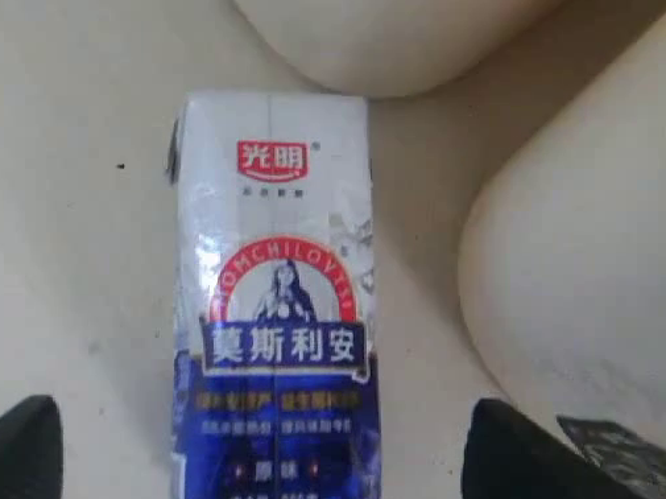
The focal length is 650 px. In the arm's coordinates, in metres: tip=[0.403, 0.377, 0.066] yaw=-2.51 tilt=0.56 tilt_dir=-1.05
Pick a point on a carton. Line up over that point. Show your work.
Carton: at (276, 322)
Going straight down, the gripper lands at: (264, 434)
Gap right in the image ≈ 0.002 m
Gap up in the image ≈ 0.025 m
Image right, in the arm's axes = (cos(yaw), sin(yaw)) = (cos(-2.51), sin(-2.51)) = (-0.807, -0.590)
Image up, in the arm's axes = (-sin(yaw), cos(yaw)) = (0.590, -0.807)
Move = gap right · image right + gap up · image up = 0.002 · (-0.807, -0.590) + 0.025 · (0.590, -0.807) = (0.013, -0.021) m
New position = tip + move = (0.403, 0.377) + (0.013, -0.021) = (0.416, 0.356) m
Distance to move = √(0.013² + (-0.021)²) = 0.025 m
Lined up already (within 0.02 m)? 0.025 ≥ 0.02, so no
